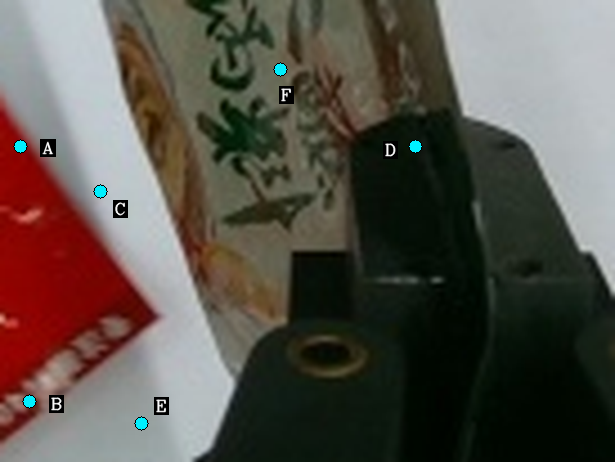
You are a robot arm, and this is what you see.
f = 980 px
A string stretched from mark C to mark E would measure 0.075 meters.
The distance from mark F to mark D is 0.032 meters.
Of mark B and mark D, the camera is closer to mark D.
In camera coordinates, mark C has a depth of 0.314 meters.
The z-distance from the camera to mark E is 0.318 meters.
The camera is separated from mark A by 0.303 meters.
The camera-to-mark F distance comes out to 0.127 meters.
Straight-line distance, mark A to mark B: 0.077 meters.
